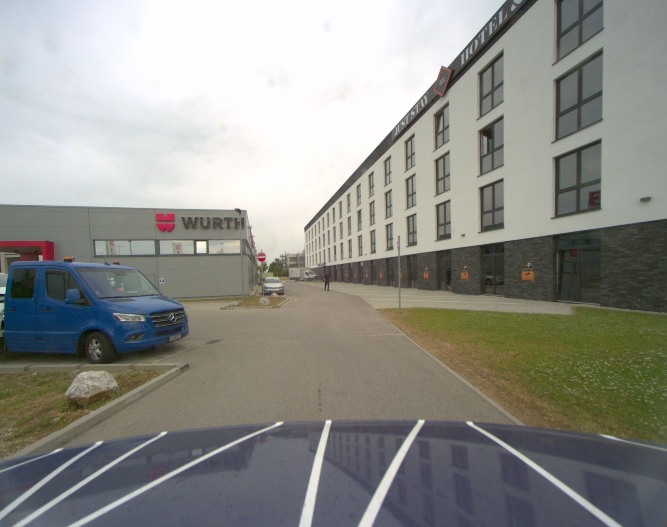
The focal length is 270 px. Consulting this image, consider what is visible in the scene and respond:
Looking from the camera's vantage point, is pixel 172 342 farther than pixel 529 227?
No

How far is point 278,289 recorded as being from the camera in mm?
22378

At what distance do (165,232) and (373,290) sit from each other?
54.5 feet

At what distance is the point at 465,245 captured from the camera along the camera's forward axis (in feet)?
55.7

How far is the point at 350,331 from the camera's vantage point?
27.2 ft

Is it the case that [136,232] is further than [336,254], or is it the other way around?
[336,254]

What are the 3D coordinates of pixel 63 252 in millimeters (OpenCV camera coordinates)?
(-17979, -677, 18099)

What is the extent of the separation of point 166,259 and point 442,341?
1970 cm

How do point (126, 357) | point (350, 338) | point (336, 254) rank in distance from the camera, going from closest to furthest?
1. point (126, 357)
2. point (350, 338)
3. point (336, 254)

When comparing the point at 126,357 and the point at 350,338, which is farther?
the point at 350,338

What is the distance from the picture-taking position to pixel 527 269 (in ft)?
42.9

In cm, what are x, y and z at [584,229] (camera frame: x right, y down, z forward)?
(960, -127, 1079)

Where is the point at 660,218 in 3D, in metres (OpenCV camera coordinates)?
(10.12, -1.36, 8.77)

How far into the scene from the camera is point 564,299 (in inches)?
461

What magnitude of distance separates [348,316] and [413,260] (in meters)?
14.2

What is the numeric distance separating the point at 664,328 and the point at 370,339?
7.46 metres

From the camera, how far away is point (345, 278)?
41.7m

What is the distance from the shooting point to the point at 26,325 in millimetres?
5540

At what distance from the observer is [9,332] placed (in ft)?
18.3

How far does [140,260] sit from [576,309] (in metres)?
24.5

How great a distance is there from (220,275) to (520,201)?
753 inches

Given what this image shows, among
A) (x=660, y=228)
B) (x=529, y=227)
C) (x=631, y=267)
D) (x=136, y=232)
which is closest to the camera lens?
(x=660, y=228)

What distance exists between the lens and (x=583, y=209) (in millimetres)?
11200
